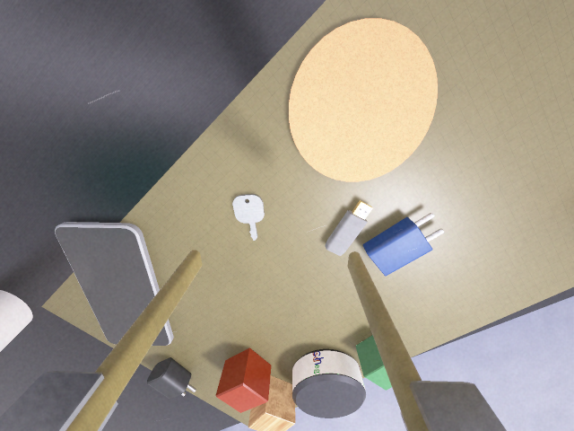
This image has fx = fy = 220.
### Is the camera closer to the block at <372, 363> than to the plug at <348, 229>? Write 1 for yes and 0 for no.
0

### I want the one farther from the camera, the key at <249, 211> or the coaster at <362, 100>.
the key

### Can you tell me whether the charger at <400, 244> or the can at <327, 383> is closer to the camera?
the charger

